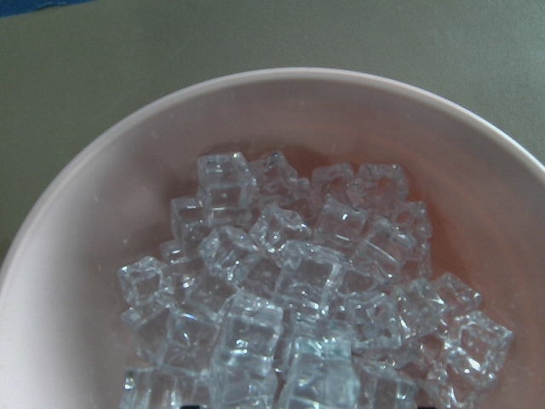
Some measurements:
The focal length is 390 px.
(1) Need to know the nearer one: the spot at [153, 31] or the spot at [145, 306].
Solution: The spot at [145, 306]
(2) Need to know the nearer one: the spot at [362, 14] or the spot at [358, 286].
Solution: The spot at [358, 286]
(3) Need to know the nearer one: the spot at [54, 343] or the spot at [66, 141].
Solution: The spot at [54, 343]
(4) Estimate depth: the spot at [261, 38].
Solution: 21.6 cm
